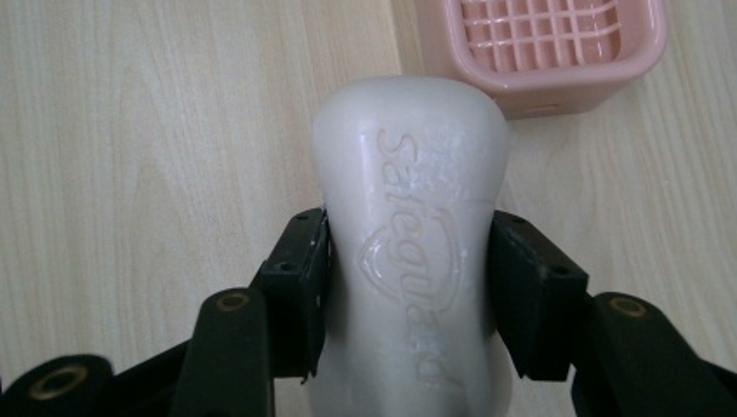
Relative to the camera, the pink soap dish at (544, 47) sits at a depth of 15.1cm.
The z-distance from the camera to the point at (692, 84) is 17.5cm.
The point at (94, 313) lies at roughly 15.5cm from the camera.
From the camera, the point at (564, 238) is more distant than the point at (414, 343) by 9.8cm.
